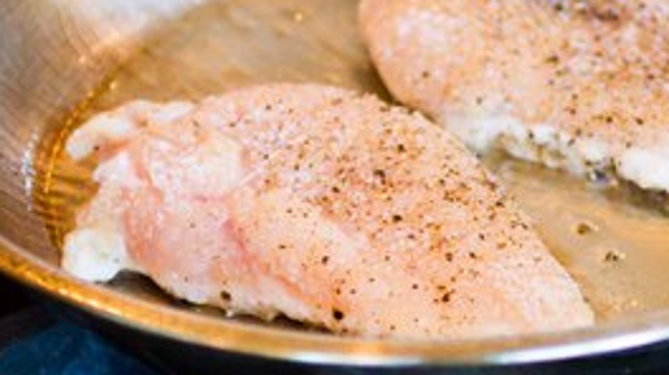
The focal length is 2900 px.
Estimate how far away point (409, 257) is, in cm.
73.9
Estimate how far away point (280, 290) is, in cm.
74.2
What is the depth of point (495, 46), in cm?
82.2
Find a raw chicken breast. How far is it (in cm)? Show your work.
Position in the image: (312, 216)
Edge pixels: (69, 150), (576, 287)
Size in the image = √((576 − 69)² + (287 − 150)²) = 525 px
Actual size ≈ 13.6 cm
Depth = focal length × actual size ÷ size in the image = 2900 × 13.6 ÷ 525 = 75.1 cm
